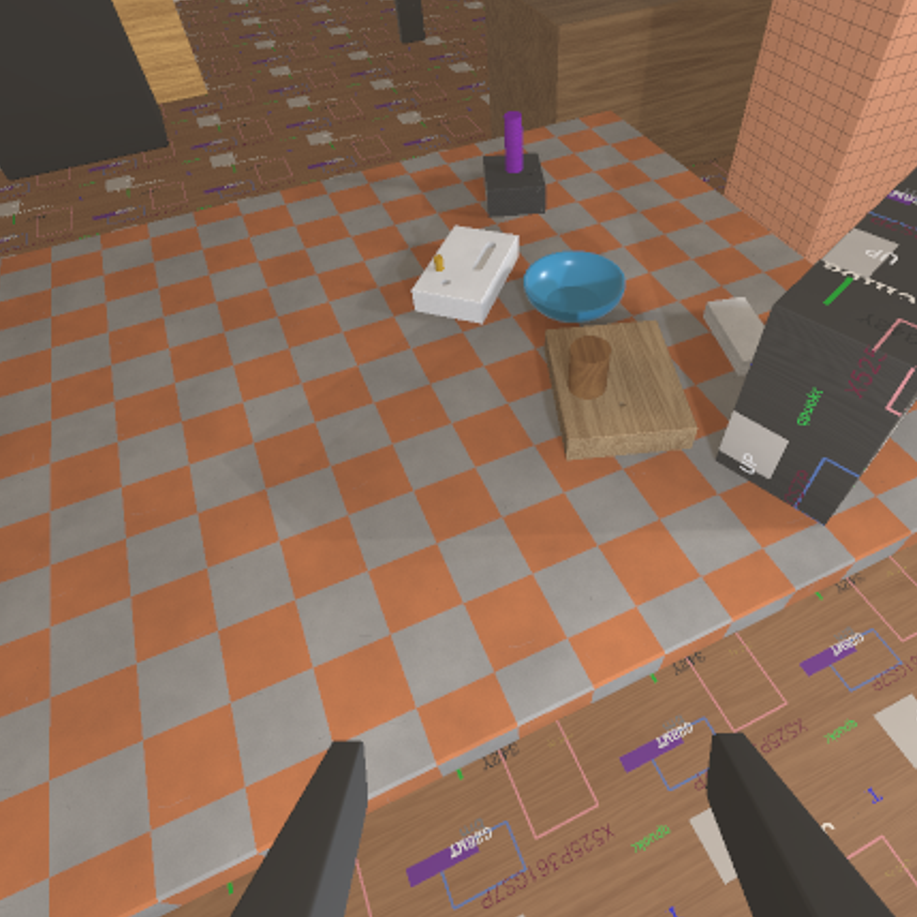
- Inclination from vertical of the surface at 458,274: 89°
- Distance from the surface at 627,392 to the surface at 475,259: 21.1 cm
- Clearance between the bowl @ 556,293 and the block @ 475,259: 2.6 cm
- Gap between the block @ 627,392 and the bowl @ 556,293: 1.3 cm
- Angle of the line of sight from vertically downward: 39°
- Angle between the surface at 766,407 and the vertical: 0°
